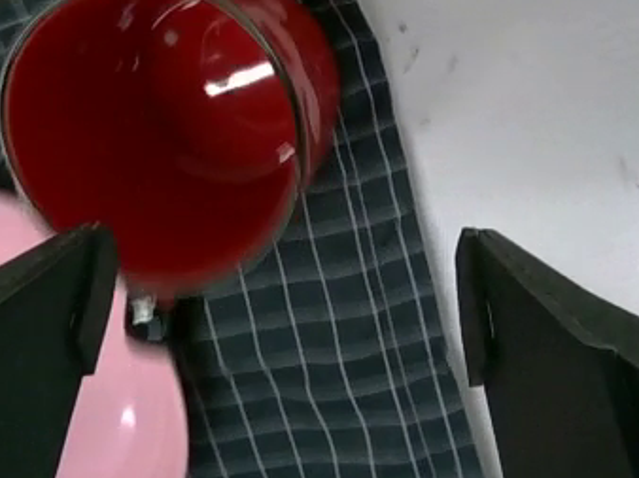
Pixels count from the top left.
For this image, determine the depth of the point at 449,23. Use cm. 25.0
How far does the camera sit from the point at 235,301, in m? 0.300
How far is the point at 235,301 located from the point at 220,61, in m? 0.096
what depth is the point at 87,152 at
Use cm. 22.9
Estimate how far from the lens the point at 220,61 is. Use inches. 10.4
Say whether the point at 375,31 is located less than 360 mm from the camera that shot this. Yes
